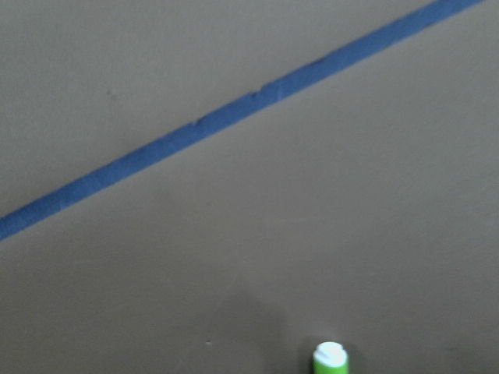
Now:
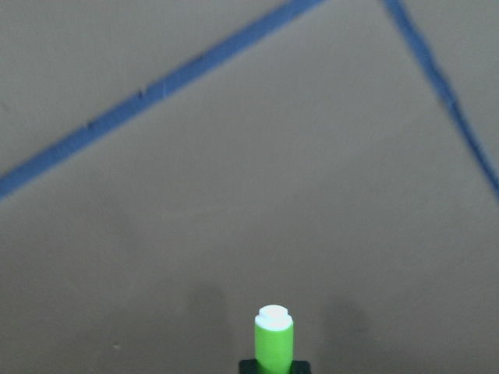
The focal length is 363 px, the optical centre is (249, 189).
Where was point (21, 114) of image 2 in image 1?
[129, 106]
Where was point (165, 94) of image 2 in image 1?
[280, 97]
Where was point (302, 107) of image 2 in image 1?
[420, 122]
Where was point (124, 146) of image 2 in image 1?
[232, 148]
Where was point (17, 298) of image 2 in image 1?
[115, 289]
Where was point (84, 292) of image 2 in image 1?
[181, 290]
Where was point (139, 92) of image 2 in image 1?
[253, 92]
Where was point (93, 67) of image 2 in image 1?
[208, 61]
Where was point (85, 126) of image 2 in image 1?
[194, 124]
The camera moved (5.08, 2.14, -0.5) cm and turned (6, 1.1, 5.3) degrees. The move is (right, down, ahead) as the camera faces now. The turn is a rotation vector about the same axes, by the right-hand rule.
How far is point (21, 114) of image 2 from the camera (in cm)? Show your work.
In image 1: (129, 106)
Lens distortion: small
Without the rotation = (129, 106) rotated by (-6, -1.1, -5.3) degrees = (118, 156)
Parallax in x = 118 - 21 = 97 px
Pixels from centre = 118 - 249 = -131 px
Depth = (focal length * move right - pixels from centre * move ahead) / parallax = (363 * 5.08 - (-131) * (-0.5)) / 97 = (1844.04 - 65.5) / 97 = 1778.54 / 97 = 18.3 cm
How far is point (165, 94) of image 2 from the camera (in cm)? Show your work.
In image 1: (280, 97)
Lens distortion: small
Without the rotation = (280, 97) rotated by (-6, -1.1, -5.3) degrees = (266, 135)
Parallax in x = 266 - 165 = 101 px
Pixels from centre = 266 - 249 = 17 px
Depth = (focal length * move right - pixels from centre * move ahead) / parallax = (363 * 5.08 - 17 * (-0.5)) / 101 = (1844.04 - (-8.5)) / 101 = 1852.54 / 101 = 18.3 cm
